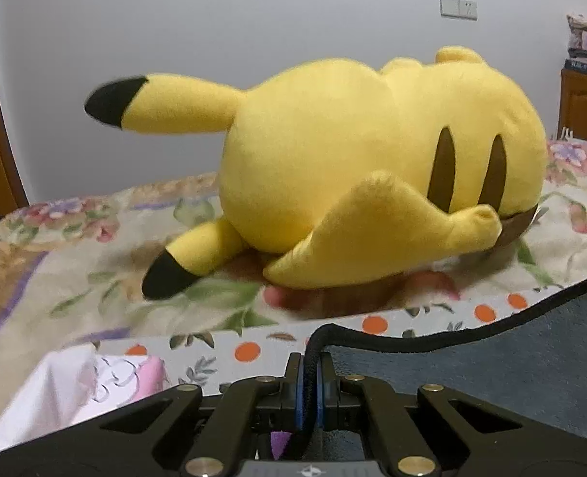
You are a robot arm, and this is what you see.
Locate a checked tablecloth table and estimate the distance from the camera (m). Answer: Not in this picture
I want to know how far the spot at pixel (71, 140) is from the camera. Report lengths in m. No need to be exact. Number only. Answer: 1.30
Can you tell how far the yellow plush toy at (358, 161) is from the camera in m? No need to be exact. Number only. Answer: 0.31
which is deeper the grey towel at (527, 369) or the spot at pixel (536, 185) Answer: spot at pixel (536, 185)
